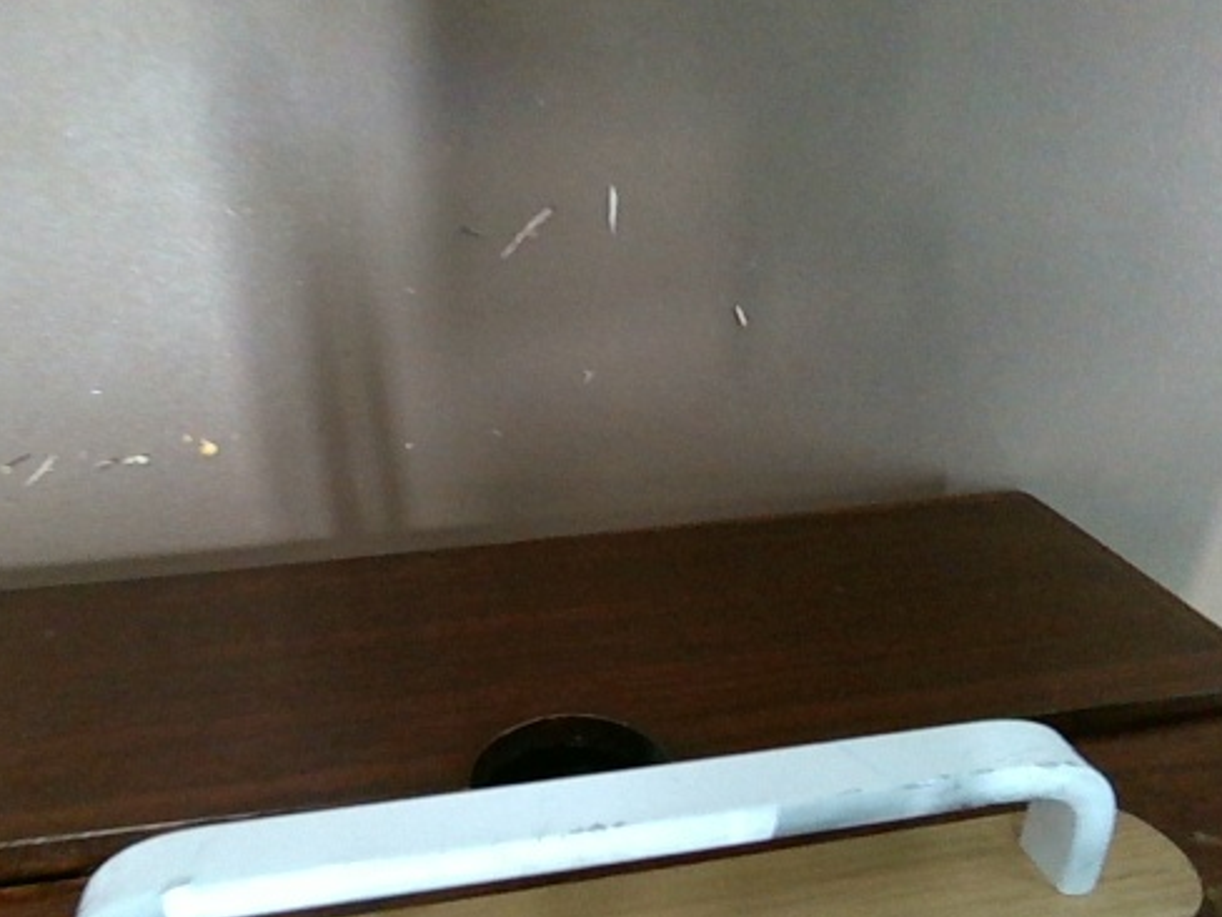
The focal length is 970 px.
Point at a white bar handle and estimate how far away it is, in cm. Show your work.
Position in the image: (467, 838)
Opposite edges: (78, 908), (1112, 799)
Apparent size = √((1112 − 78)² + (908 − 799)²) = 1040 px
True size ≈ 15.6 cm
Depth = focal length × true size ÷ apparent size = 970 × 15.6 ÷ 1040 = 14.6 cm
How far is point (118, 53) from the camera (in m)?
0.213
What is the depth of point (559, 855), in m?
0.138
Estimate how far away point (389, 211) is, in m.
0.238
